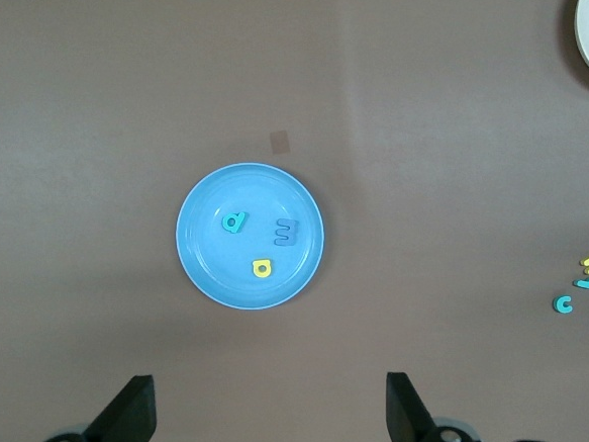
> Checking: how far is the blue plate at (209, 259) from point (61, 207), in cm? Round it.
about 22 cm
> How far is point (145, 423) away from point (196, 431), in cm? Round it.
about 50 cm
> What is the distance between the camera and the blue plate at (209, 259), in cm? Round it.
about 54 cm
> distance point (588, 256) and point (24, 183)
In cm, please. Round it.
about 80 cm
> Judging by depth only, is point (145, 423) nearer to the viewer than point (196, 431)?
yes
